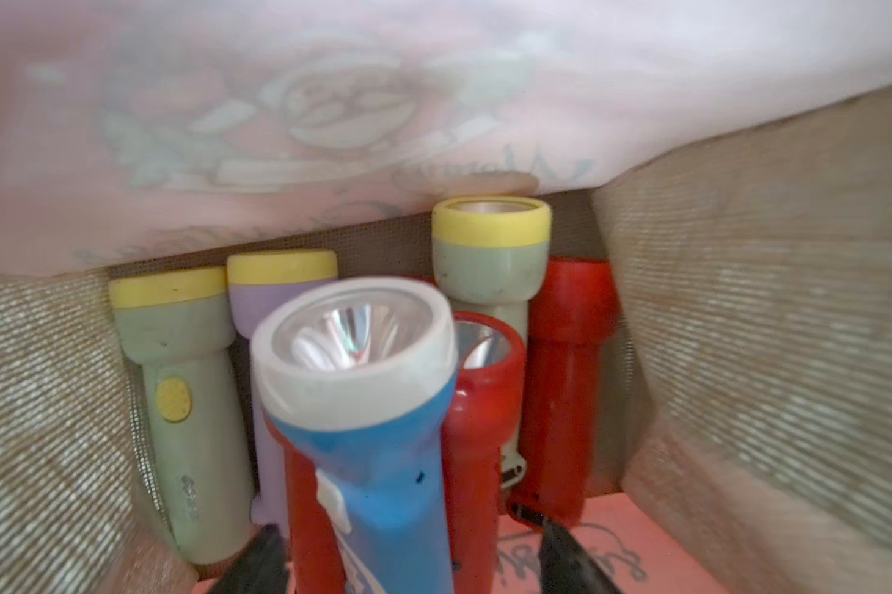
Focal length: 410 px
### what depth is the blue flashlight located at (378, 470) at
9.8 centimetres

### What planar move lines the claw up with the blue flashlight located at (378, 470), no forward motion?
left 0.8 centimetres, then up 1.1 centimetres

